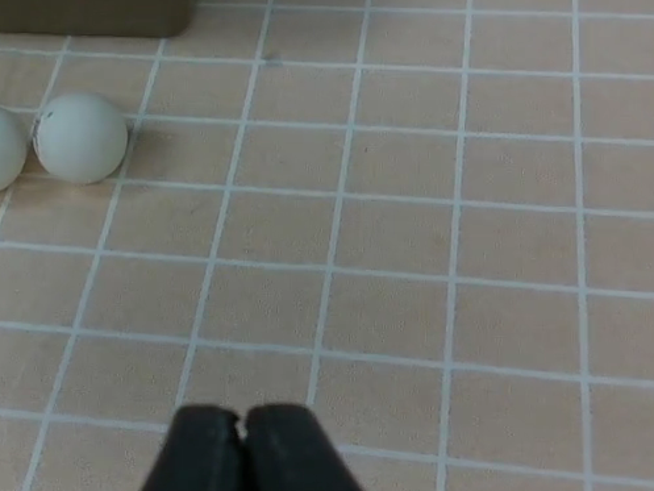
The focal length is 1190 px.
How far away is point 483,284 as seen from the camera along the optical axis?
467 millimetres

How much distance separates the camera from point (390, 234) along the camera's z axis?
48.5cm

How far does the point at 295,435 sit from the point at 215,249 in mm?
381

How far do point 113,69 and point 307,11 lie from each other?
9.8 cm

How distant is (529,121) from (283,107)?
0.351 ft

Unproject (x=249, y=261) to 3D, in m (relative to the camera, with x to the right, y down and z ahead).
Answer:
(-0.031, 0.006, 0.481)

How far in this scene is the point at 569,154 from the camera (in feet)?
1.661

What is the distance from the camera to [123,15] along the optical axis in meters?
0.551

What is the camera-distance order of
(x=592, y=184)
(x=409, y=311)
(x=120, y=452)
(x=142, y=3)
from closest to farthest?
(x=120, y=452) → (x=409, y=311) → (x=592, y=184) → (x=142, y=3)

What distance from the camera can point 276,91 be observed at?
54.2 cm

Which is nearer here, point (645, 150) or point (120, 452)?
point (120, 452)

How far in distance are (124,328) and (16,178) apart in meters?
0.100

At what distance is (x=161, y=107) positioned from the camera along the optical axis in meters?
0.540

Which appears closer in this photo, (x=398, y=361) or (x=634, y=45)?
(x=398, y=361)

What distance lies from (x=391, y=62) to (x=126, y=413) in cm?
21.0

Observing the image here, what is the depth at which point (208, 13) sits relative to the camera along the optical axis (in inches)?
22.78

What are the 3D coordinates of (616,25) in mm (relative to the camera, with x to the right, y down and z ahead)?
(130, -100, 554)

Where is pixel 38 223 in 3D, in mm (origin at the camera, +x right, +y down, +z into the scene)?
(-123, -9, 500)

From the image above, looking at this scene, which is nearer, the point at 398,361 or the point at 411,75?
the point at 398,361

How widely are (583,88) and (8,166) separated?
251 mm

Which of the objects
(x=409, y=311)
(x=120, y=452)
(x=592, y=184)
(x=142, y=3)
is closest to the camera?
(x=120, y=452)

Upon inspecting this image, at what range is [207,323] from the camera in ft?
1.518

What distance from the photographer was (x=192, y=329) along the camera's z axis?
460 mm
